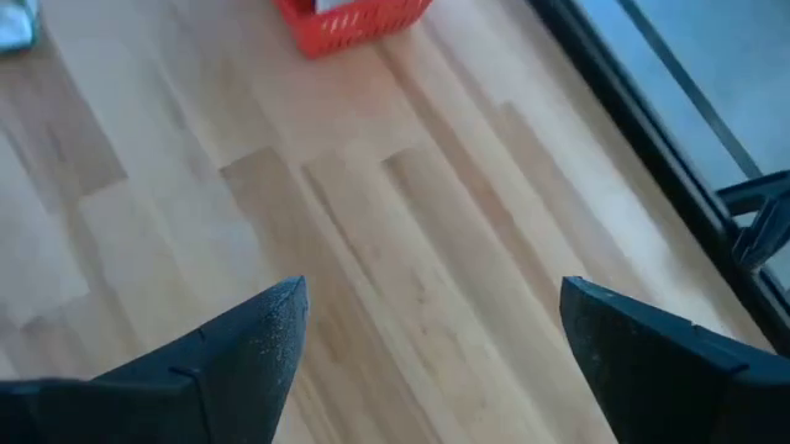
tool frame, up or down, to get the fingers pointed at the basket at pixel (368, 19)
Move up.
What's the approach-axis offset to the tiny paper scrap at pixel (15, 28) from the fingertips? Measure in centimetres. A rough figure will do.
16 cm or so.
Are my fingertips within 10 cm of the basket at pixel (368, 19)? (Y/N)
N
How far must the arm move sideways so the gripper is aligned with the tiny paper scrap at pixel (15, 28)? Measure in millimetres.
235 mm left, more or less.
